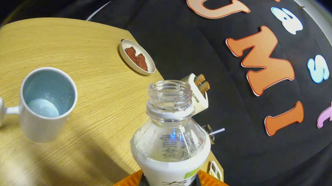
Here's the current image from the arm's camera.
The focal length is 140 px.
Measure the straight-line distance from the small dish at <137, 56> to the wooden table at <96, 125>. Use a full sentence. The segment joining the small dish at <137, 56> and the wooden table at <96, 125> has a length of 427 mm.
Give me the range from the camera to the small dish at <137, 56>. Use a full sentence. The distance between the camera and the small dish at <137, 56> comes out to 601 mm.
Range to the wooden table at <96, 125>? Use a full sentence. Along the camera's viewing axis, the wooden table at <96, 125> is 269 mm out.
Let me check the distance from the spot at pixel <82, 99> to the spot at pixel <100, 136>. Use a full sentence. The spot at pixel <82, 99> and the spot at pixel <100, 136> are 107 mm apart.
